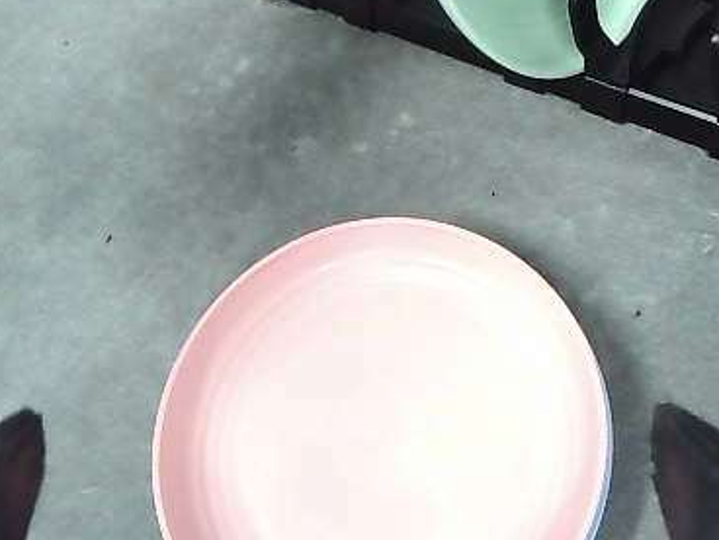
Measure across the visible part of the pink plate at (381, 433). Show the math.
Real span ≈ 19.8 cm
Edges: (155, 453), (608, 453)
Span in pixels = 608 - 155 = 453 px
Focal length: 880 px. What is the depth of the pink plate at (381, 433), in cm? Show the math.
Distance = focal length × real span / span in pixels = 880 × 19.8 / 453 = 38.5 cm
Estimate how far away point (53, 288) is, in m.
0.513
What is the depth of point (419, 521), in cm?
37.7
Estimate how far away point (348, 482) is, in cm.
39.5
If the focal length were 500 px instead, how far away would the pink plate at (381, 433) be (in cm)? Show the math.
Distance = focal length × real span / span in pixels = 500 × 19.8 / 453 = 21.9 cm
